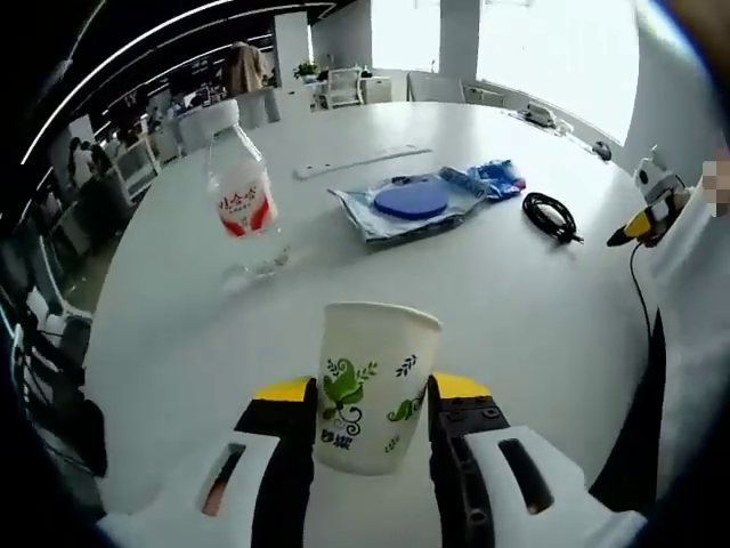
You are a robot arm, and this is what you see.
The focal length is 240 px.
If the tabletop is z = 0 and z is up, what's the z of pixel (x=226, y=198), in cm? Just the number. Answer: 10.5
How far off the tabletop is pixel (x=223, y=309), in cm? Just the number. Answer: 0.0
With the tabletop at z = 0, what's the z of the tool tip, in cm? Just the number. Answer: 6.0
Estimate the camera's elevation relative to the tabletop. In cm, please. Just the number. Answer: 18.7
